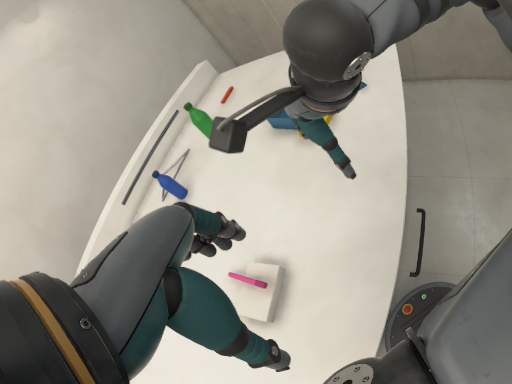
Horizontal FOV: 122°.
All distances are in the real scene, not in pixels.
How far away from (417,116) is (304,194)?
1485 millimetres

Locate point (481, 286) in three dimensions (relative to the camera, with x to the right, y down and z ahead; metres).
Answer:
(0.158, 0.066, 0.106)

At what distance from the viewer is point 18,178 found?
2.847 ft

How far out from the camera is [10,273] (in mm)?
794

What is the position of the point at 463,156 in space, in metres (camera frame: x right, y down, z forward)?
(1.330, -0.227, 1.125)

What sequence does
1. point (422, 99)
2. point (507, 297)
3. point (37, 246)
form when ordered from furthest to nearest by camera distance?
point (422, 99) → point (37, 246) → point (507, 297)

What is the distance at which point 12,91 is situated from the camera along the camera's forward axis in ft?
2.518

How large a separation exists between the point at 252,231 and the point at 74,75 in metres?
1.461

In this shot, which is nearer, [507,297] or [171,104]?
[507,297]

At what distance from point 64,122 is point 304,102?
59.55 inches

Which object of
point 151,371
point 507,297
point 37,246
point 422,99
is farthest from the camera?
point 422,99

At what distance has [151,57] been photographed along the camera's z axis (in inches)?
59.01

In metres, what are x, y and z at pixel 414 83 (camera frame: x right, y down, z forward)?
(1.365, -0.934, 1.610)

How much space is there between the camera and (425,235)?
1.085 meters

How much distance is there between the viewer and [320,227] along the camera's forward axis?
1.797 feet

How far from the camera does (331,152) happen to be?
0.284 meters

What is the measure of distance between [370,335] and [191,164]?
3.013 feet

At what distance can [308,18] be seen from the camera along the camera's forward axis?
0.113 meters

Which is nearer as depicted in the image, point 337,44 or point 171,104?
point 337,44

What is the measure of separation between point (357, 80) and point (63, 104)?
1589mm

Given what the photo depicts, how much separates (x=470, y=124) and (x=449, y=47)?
0.637 metres

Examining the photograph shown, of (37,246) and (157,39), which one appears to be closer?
(37,246)

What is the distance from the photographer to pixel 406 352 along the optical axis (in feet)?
0.461
